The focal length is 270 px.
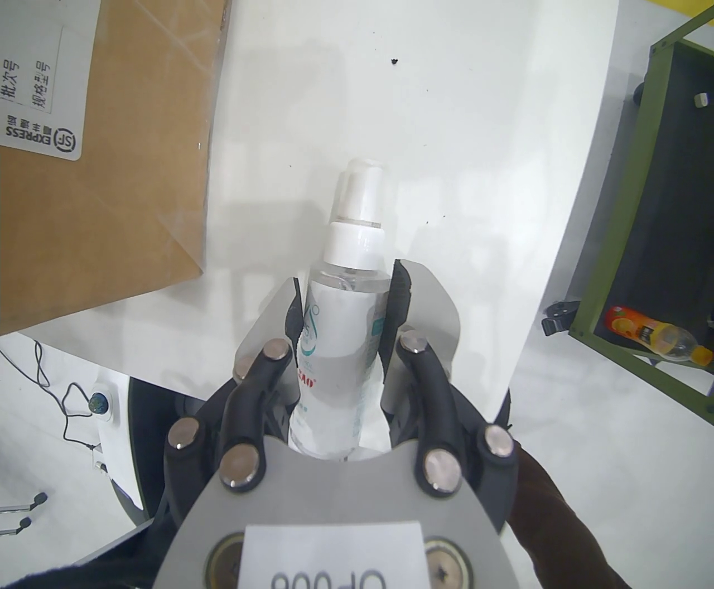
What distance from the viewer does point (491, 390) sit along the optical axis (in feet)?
0.472

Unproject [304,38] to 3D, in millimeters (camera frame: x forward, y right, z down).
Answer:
(127, -21, -122)

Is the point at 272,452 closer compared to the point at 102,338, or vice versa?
the point at 272,452

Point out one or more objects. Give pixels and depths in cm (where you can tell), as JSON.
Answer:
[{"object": "white spray bottle", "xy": [340, 313], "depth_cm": 10.9}, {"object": "orange drink bottle", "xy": [655, 334]}]

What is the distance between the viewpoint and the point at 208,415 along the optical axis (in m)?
0.075

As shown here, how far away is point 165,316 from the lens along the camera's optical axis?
0.173 meters

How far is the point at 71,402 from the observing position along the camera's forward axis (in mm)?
1048

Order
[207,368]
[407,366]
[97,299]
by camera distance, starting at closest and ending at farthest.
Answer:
[407,366]
[97,299]
[207,368]

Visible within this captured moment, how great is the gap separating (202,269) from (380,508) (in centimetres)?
15.5

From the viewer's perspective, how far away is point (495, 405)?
145 mm

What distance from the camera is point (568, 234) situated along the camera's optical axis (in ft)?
2.093

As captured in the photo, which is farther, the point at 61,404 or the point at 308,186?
the point at 61,404

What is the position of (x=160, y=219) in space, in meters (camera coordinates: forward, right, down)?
(0.124, -0.088, -0.030)

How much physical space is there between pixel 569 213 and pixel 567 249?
2.271ft

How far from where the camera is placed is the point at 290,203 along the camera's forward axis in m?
0.144

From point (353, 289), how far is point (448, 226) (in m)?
0.062

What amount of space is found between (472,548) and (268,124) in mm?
174

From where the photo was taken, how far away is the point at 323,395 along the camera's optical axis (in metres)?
0.118
